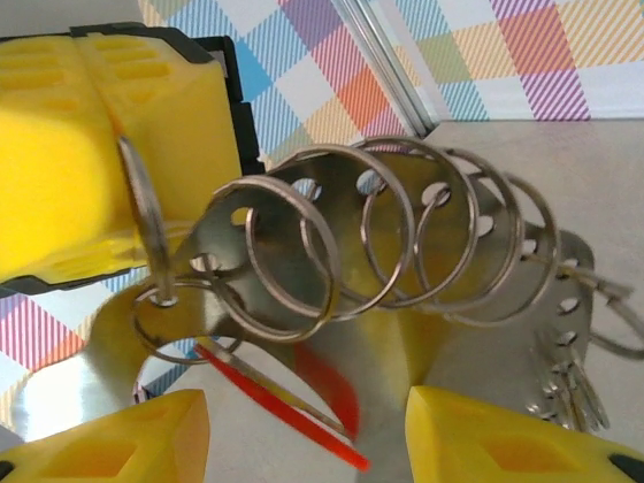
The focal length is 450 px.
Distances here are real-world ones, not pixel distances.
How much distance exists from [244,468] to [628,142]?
0.598m

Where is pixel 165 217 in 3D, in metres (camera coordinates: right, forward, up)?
(-0.023, 0.066, 0.003)

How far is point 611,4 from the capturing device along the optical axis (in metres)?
0.509

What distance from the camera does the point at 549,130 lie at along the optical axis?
66.3 centimetres

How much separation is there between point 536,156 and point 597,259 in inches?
8.59

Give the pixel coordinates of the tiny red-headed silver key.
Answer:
(292, 416)

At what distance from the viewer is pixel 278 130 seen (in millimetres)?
794

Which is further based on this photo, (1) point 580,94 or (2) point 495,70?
(2) point 495,70

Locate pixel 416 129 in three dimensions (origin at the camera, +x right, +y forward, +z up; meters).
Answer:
(0.191, 0.922, 0.227)

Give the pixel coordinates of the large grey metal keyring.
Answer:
(407, 332)

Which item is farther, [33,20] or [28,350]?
[28,350]

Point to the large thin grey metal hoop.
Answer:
(480, 322)

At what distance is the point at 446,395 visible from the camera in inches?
3.38

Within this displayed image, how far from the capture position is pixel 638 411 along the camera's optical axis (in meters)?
0.349

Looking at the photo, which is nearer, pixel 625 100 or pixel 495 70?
pixel 625 100

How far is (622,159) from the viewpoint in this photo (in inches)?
21.42

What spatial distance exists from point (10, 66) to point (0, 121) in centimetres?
3.0

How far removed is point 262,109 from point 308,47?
0.138m

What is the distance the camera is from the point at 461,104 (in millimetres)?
803

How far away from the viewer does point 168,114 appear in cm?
6.9
